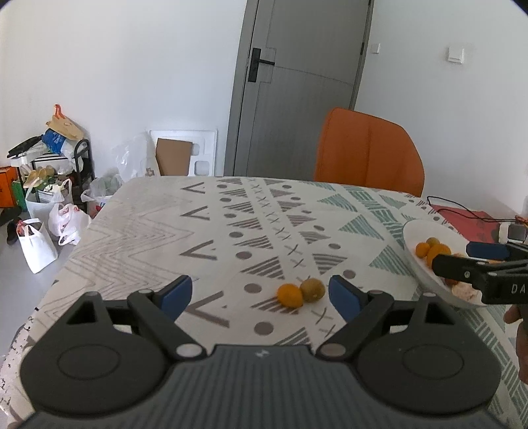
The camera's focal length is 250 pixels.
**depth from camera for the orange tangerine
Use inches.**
9.0

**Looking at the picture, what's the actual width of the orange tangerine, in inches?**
1.0

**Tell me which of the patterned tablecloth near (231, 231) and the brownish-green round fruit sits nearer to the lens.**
brownish-green round fruit

